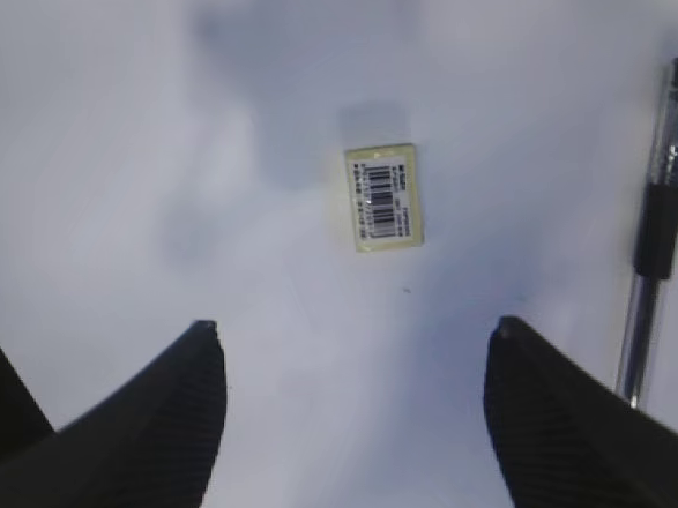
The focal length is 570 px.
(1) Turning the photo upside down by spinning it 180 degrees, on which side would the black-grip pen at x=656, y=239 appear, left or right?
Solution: Left
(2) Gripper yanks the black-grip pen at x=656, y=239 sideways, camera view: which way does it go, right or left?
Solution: Left
